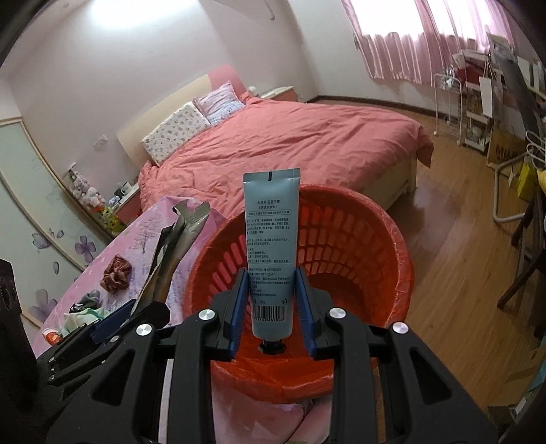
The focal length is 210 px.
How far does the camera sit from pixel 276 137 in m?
1.061

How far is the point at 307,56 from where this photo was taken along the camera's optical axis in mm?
2149

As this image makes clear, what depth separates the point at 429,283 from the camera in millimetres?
683

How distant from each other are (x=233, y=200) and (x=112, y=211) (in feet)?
5.631

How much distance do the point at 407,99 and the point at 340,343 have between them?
241.7 cm

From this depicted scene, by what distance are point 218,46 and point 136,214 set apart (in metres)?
2.017

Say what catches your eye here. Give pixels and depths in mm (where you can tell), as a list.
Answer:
- scrunchie (116, 273): 284 mm
- blue tube (271, 239): 113 mm
- wrapper (174, 249): 160 mm
- sock (87, 301)
- orange-and-white tube (53, 336)
- cloth (147, 236): 367 mm

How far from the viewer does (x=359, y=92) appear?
6.639 feet

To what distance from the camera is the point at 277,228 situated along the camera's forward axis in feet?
0.370

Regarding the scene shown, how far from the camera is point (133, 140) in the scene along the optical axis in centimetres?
166.4

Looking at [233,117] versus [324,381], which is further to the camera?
[233,117]

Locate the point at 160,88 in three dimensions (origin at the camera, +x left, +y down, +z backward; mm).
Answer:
(1159, -1387, -1624)

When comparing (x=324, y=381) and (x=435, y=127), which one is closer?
(x=324, y=381)

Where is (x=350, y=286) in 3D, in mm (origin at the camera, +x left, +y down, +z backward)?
(-153, 126, -382)

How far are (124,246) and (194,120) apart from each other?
178.6 centimetres

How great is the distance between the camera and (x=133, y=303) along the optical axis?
0.461 ft

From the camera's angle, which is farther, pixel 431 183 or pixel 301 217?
pixel 431 183

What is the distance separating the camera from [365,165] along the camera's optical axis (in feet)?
2.160
